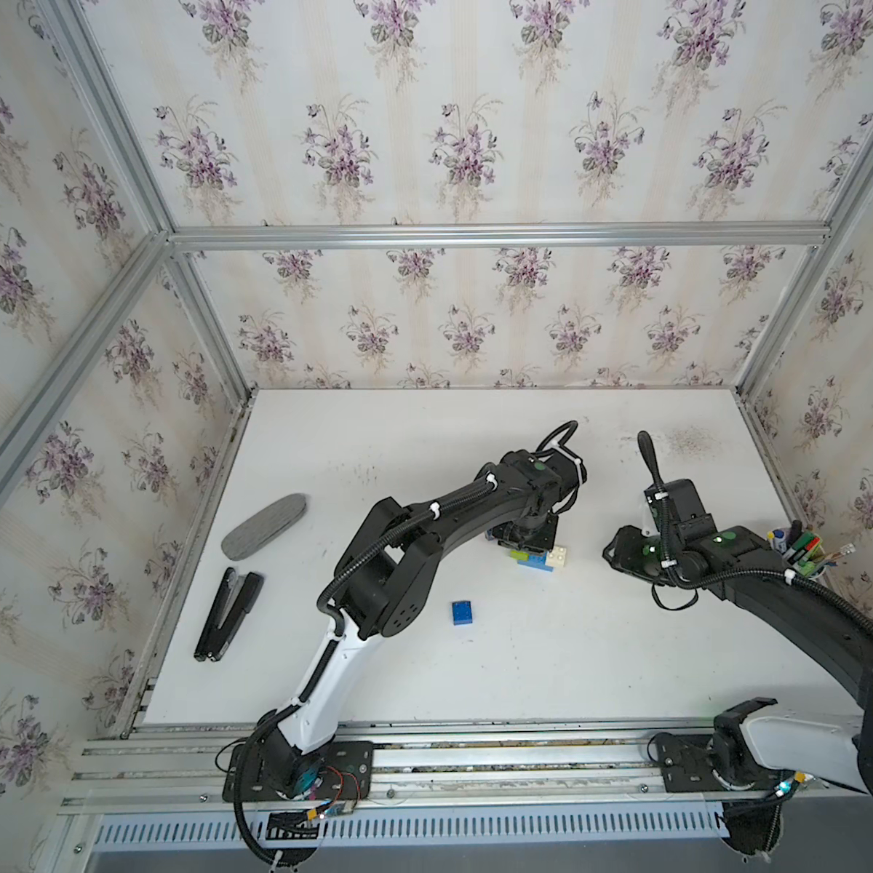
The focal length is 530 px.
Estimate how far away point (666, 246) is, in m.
1.02
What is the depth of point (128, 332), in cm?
87.7
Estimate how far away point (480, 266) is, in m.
1.04
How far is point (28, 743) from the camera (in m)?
0.68
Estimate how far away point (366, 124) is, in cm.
84.8
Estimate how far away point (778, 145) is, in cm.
87.7
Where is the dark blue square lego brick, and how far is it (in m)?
(462, 609), 0.878 m
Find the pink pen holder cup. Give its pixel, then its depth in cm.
(805, 553), 84.8 cm
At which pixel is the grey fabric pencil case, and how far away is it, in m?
(256, 530), 0.946 m
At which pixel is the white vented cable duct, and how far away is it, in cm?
(194, 834), 69.7 cm
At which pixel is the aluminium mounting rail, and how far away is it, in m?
(414, 755), 0.765 m
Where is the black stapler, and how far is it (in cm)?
(238, 594), 88.1 cm
